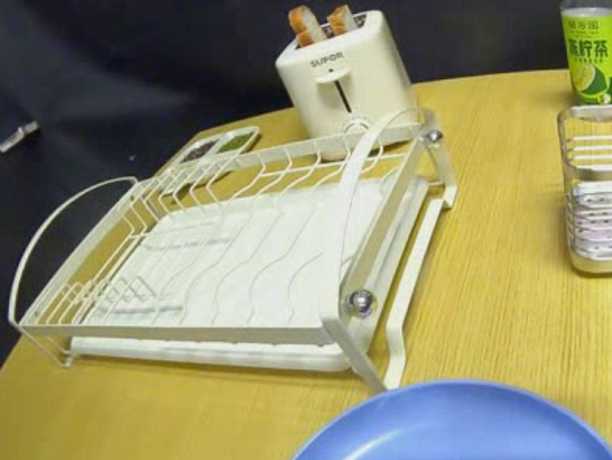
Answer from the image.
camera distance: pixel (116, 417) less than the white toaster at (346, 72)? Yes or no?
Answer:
Yes.
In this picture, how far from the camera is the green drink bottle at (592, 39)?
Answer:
42.4 cm.
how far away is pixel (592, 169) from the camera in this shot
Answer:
26.2 cm.
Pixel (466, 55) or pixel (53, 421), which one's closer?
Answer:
Pixel (53, 421).
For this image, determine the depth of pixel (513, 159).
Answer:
47.5 cm.
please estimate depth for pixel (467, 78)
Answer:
71.4 cm.
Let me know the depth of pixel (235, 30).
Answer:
87.2 cm.
